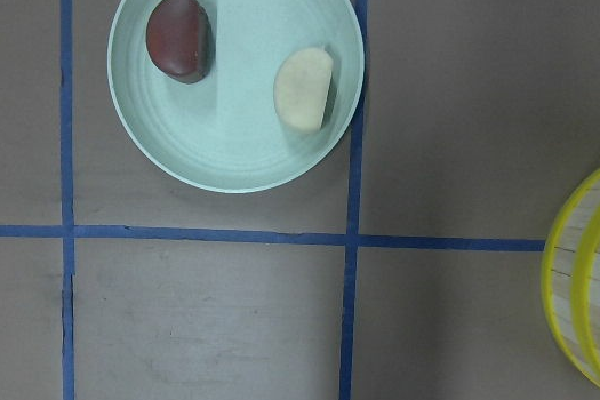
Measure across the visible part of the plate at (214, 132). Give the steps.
True size ≈ 19.8 cm
Edge pixels: (109, 76), (362, 76)
Size in pixels = 362 - 109 = 253 px
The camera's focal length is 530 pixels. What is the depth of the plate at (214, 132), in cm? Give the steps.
Distance from the camera = focal length · true size / size in pixels = 530 · 19.8 / 253 = 41.5 cm
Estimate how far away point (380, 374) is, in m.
0.450
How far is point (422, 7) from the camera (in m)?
0.423
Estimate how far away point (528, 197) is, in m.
0.433
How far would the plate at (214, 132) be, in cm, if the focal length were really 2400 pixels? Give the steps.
Distance from the camera = focal length · true size / size in pixels = 2400 · 19.8 / 253 = 187.8 cm
